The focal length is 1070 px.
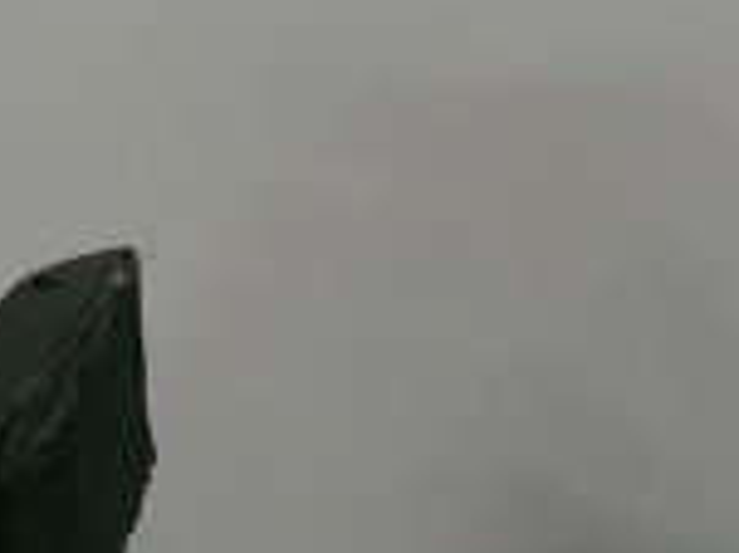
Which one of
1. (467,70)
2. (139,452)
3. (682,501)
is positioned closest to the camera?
(139,452)

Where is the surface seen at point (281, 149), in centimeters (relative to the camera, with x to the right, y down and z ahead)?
(-1.4, -2.1, 17.2)

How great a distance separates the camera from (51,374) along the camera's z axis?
0.245 feet

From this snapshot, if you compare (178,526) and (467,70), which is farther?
(467,70)

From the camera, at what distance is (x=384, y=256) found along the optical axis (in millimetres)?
159

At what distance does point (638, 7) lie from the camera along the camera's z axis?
0.588ft

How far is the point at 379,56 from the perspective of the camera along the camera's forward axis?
180 mm

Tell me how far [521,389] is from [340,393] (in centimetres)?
2.5

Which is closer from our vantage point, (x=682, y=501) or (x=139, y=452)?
(x=139, y=452)

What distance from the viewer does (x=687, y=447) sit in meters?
0.139

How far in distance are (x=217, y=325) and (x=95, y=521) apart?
0.075m

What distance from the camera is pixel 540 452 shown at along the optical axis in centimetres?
14.1

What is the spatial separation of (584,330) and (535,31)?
0.187 ft

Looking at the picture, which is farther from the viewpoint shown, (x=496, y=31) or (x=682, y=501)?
(x=496, y=31)

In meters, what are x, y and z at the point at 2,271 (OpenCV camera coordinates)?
(-0.057, -0.001, 0.166)

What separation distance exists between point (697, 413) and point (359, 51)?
82 mm

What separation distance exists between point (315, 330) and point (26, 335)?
0.077 m

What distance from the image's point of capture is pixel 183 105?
0.179 metres

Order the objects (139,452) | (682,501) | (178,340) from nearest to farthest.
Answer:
(139,452), (682,501), (178,340)

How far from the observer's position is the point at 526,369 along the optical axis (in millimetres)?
147

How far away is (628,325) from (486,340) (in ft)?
0.065

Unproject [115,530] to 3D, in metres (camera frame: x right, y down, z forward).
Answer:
(-0.021, 0.021, 0.086)

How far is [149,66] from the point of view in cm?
18.5
